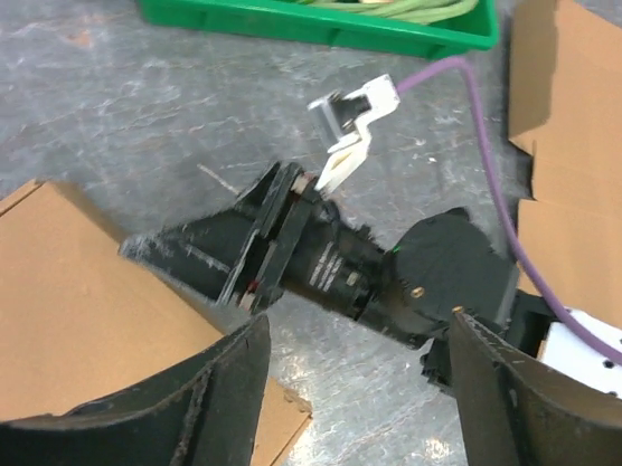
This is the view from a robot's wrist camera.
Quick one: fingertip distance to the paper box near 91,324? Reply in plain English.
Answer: Right now, the paper box near 91,324 is 9.1 inches from the gripper tips.
